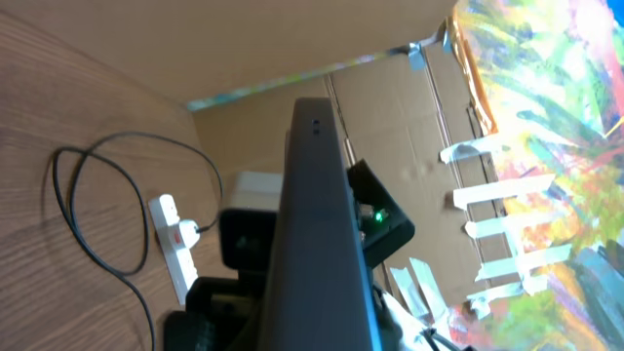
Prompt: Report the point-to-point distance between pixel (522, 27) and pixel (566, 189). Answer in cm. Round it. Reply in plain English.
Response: From pixel (522, 27) to pixel (566, 189) it is 52 cm.

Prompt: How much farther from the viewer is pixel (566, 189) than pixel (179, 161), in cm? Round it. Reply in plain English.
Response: The depth gap between pixel (179, 161) and the farther pixel (566, 189) is 19 cm.

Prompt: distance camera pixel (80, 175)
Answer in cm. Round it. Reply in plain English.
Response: Relative to the camera, pixel (80, 175) sits at a depth of 43 cm.

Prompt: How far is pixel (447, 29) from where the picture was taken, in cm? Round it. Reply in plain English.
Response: The scene depth at pixel (447, 29) is 97 cm.

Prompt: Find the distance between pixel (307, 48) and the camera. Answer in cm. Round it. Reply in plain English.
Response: As far as I can tell, pixel (307, 48) is 76 cm from the camera.

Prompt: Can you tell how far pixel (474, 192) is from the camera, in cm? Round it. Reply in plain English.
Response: In this image, the depth of pixel (474, 192) is roughly 96 cm.

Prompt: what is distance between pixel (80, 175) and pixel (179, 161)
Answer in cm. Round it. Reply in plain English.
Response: As the crow flies, pixel (80, 175) to pixel (179, 161) is 35 cm.

